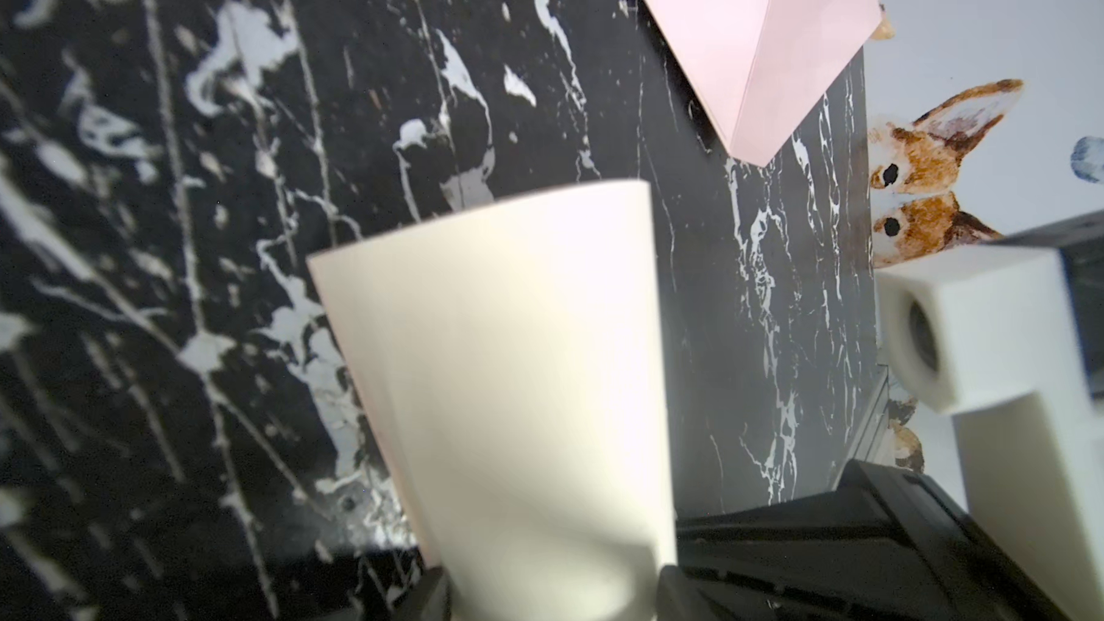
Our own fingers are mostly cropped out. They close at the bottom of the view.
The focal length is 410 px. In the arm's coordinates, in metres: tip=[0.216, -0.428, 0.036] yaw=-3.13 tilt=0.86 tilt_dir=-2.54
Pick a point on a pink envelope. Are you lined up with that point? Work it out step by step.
Pink envelope: at (760, 54)
Going straight down, the gripper lands at: (555, 588)
Offset right in the image ≈ 0.145 m
Offset up in the image ≈ 0.181 m
Image right, in the arm's axes = (cos(yaw), sin(yaw)) = (cos(-3.13), sin(-3.13)) = (-1.000, -0.012)
Image up, in the arm's axes = (-sin(yaw), cos(yaw)) = (0.012, -1.000)
Move = offset right · image right + offset up · image up = 0.145 · (-1.000, -0.012) + 0.181 · (0.012, -1.000) = (-0.143, -0.183) m
New position = tip + move = (0.216, -0.428) + (-0.143, -0.183) = (0.073, -0.611) m
Length of the move = √((-0.143)² + (-0.183)²) = 0.232 m
Lined up (within 0.02 m)? 0.232 ≥ 0.02, so no
